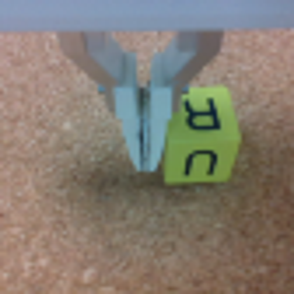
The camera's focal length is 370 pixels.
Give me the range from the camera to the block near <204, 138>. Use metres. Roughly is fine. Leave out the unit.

0.16

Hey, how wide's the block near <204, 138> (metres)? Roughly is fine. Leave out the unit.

0.03

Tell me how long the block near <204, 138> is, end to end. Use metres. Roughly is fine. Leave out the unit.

0.05

